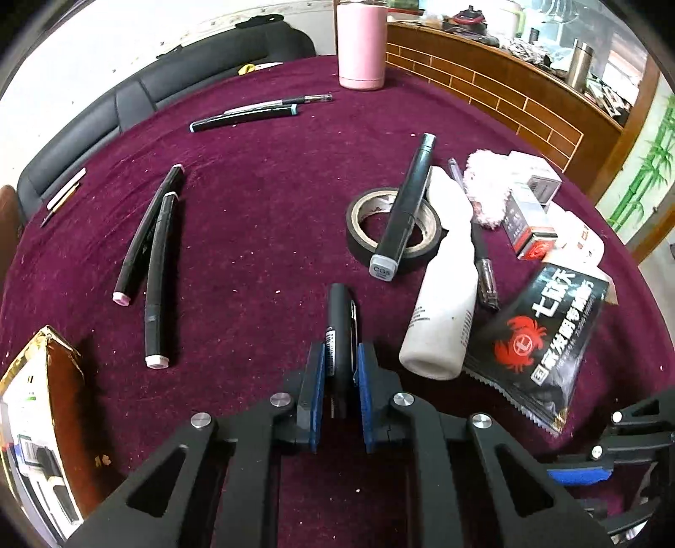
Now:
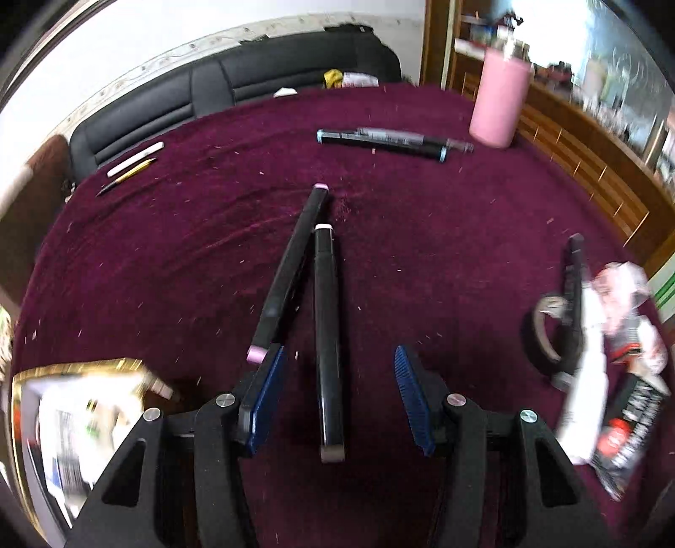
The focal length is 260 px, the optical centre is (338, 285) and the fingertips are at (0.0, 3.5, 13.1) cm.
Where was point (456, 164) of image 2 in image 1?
[310, 113]
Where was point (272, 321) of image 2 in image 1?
[126, 270]
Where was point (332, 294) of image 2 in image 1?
[163, 239]
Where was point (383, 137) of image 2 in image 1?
[241, 110]
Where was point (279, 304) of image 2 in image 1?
[132, 257]
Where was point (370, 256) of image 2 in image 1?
[205, 206]
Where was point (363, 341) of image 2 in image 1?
[188, 271]
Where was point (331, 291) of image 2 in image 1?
[162, 237]
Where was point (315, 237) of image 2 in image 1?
[162, 204]
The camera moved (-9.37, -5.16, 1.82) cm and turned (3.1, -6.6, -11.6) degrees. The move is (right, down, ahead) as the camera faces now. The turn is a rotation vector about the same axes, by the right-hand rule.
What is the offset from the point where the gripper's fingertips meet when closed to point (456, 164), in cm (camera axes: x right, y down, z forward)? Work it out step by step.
In image 1: (310, 113)
Lens distortion: too large to triangulate
Depth by eye ≈ 24.6 cm
Right of the camera ≈ 13.2 cm
Down from the camera ≈ -13.7 cm
Offset = (right, down, depth) − fingertips = (13.2, -13.7, 24.6) − (0.0, 3.5, 13.1) = (13.2, -17.2, 11.5) cm
Is that point where the fingertips would close? no
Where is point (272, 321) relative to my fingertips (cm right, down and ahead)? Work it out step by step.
In image 1: (126, 270)
Lens distortion: too large to triangulate
Depth by eye ≈ 14.1 cm
Right of the camera = (x − centre x) × depth / focal length = (272 − 338) × 14.1 / 260 = -3.6 cm
Down from the camera = (y − centre y) × depth / focal length = (321 − 285) × 14.1 / 260 = 2.0 cm
Offset = (right, down, depth) − fingertips = (-3.6, 2.0, 14.1) − (0.0, 3.5, 13.1) = (-3.6, -1.5, 1.0) cm
Is that point where the fingertips would close? maybe
